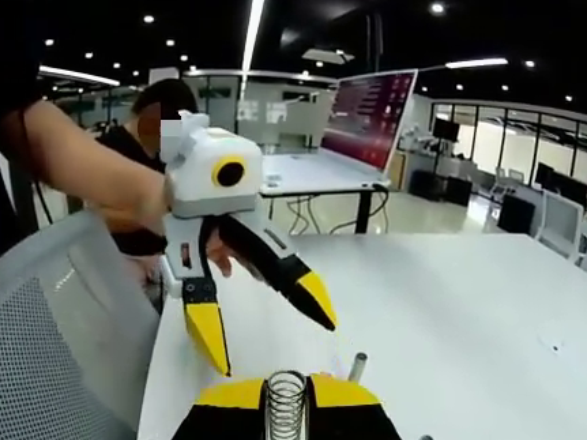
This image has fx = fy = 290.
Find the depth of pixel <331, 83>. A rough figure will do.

539 cm

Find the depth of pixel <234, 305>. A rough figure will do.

39 cm

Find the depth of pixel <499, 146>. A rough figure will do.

463 cm

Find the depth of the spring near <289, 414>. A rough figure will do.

10 cm

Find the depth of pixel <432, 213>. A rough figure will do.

395 cm

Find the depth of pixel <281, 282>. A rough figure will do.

21 cm

